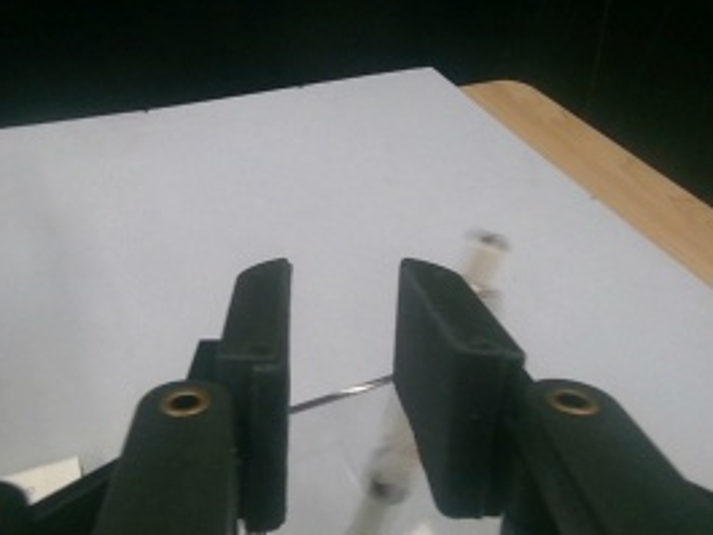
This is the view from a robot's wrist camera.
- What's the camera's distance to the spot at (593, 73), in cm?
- Approx. 133.2 centimetres.
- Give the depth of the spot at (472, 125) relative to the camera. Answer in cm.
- Approx. 45.7 centimetres.
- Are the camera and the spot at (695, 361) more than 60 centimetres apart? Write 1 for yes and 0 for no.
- 0
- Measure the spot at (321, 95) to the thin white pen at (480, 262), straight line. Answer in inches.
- Approx. 8.2 inches.
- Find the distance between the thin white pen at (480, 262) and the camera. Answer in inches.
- Approx. 13.3 inches.
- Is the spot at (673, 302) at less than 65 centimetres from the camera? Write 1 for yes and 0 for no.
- 1
